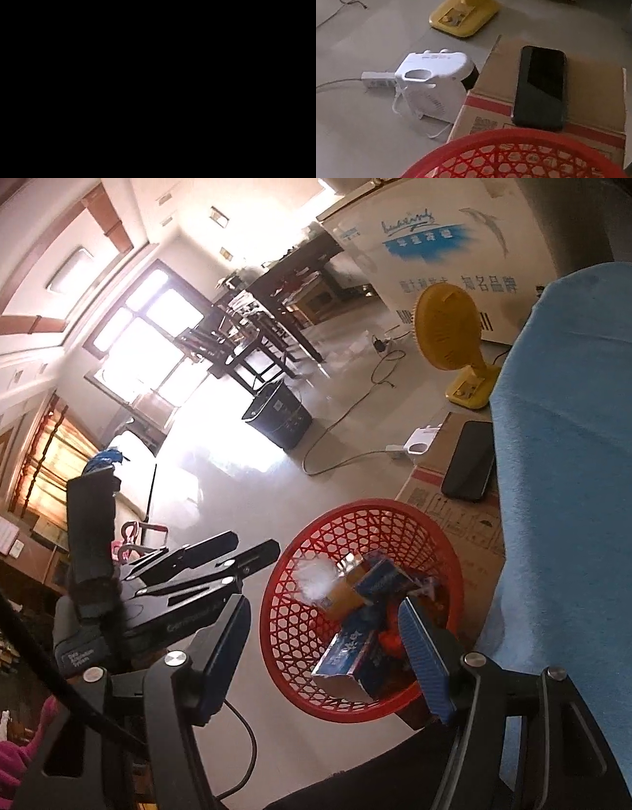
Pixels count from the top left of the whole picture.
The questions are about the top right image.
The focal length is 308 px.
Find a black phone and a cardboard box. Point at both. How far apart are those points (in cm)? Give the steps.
Black phone: pixel (538, 85), depth ≈ 42.1 cm
Cardboard box: pixel (594, 85), depth ≈ 43.4 cm
Offset across the image ≈ 9.0 cm
Depth offset = 43.4 - 42.1 = 1.3 cm
Distance = √(offset across the image² + depth offset²) = √(9.0² + 1.3²) = 9.1 cm
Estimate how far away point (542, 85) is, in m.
0.422
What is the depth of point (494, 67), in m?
0.447
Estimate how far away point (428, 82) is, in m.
0.709
